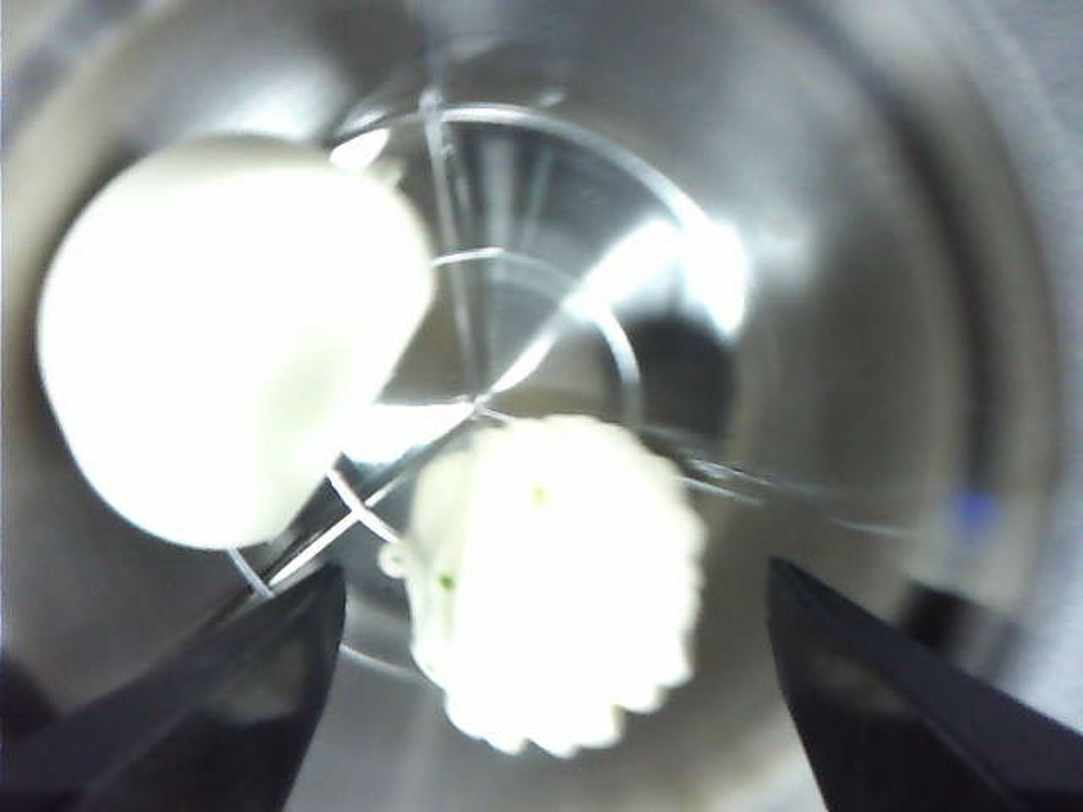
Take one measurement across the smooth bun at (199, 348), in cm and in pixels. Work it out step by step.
Real span ~ 6.6 cm
Endpoints: (101, 495), (326, 159)
Apparent span = sqrt((326 - 101)**2 + (495 - 159)**2) = 404 px
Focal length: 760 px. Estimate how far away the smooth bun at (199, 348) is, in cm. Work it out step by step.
Depth = focal length * real span / apparent span = 760 * 6.6 / 404 = 12.4 cm
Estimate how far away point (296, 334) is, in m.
0.121
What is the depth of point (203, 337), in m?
0.114
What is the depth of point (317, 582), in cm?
11.3
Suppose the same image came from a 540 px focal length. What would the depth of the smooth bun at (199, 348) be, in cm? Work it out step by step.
Depth = focal length * real span / apparent span = 540 * 6.6 / 404 = 8.8 cm
